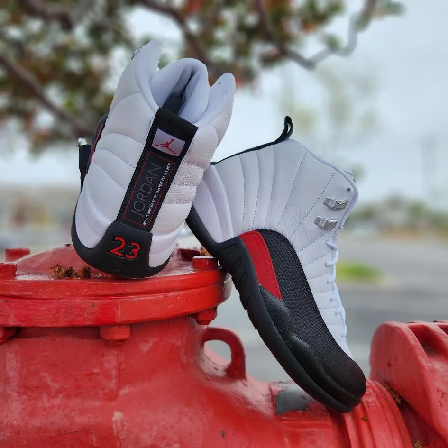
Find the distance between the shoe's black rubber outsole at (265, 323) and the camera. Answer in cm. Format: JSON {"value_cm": 68.1}
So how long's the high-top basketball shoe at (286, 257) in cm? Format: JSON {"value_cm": 30.0}
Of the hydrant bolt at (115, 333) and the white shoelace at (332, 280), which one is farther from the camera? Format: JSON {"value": "white shoelace"}
